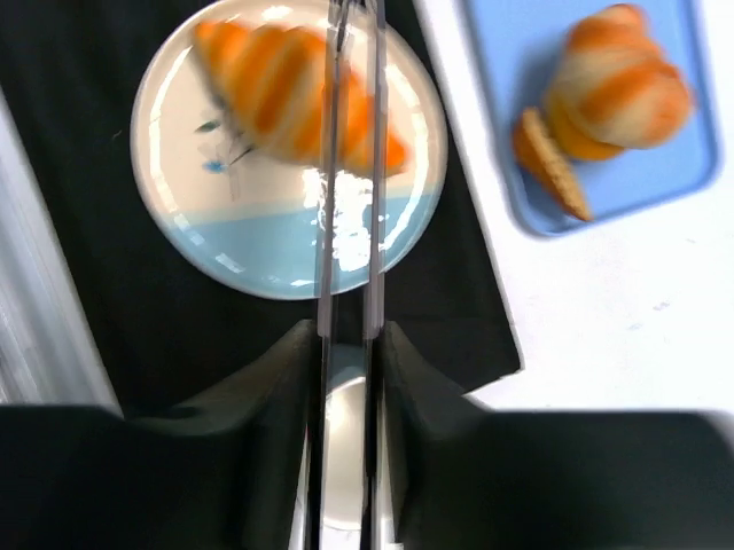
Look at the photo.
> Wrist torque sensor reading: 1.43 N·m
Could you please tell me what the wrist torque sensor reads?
1.43 N·m
> Of the surface at (687,274) and the plate located at (275,258), which lies nearer to the camera?
The plate located at (275,258).
> Measure how far the surface at (8,181) and the plate located at (275,258) are from each other. (in millimeters)
174 millimeters.
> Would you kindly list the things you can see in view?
Plate, croissant-shaped item, blue tray, bread-like items, black mat, white round dish, gripper fingers
> Quick one: depth of the surface at (567,191) in millimeters?
340 millimeters.
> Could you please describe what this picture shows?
A gripper's two thin fingers reach over a round plate holding a croissant-shaped item on a black mat, with a blue tray of other bread-like items beside it on a white surface.
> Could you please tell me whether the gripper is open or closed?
The gripper is slightly open, with a narrow gap between its fingers.
